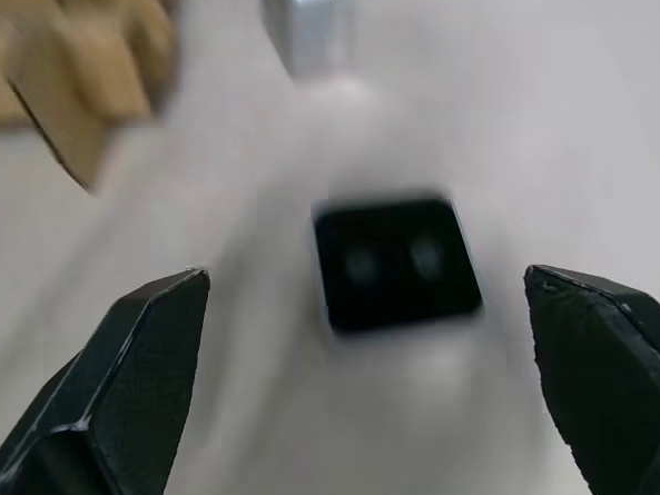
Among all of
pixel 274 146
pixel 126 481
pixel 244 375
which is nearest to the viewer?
pixel 126 481

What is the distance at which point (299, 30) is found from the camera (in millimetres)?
147

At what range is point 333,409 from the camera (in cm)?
11.5

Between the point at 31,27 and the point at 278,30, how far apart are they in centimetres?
7.7

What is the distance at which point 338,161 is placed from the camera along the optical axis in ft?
0.495

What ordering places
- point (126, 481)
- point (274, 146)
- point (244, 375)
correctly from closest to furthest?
point (126, 481)
point (244, 375)
point (274, 146)

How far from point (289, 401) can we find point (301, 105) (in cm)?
10.4

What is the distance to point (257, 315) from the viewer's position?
12.5cm

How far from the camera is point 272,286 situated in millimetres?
129

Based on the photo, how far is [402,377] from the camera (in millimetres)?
118

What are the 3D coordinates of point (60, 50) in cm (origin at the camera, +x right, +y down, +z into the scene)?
(-7.8, -5.7, 12.6)

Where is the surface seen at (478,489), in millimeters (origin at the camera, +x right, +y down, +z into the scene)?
(35, 57, 102)

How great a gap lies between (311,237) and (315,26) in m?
0.072

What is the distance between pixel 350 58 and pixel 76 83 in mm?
97

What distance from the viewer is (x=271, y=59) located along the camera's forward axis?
17.2 centimetres

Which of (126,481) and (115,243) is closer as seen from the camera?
(126,481)

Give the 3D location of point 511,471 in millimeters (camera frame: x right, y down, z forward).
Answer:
(42, 52, 103)

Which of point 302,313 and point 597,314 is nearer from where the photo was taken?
point 597,314

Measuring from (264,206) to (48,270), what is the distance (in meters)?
0.068

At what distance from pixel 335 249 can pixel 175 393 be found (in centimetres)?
6.3

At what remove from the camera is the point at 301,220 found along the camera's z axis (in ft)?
0.455

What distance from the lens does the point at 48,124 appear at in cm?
12.3

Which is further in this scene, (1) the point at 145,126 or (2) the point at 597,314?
(1) the point at 145,126
